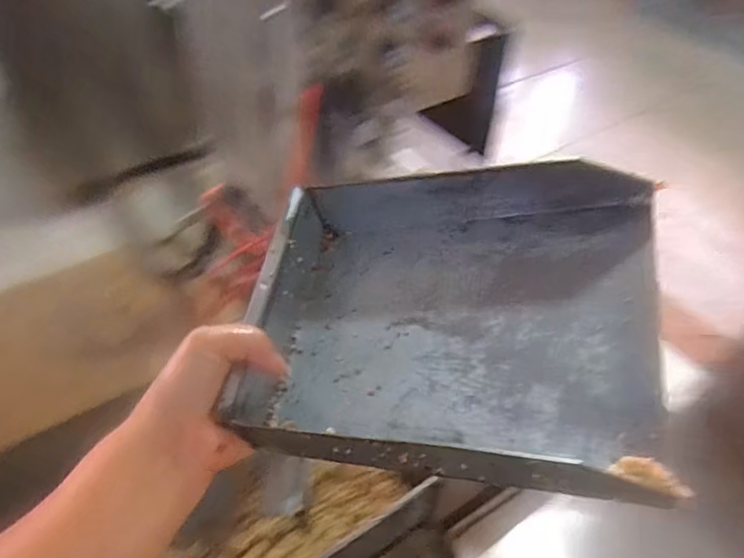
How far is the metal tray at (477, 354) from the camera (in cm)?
37.5
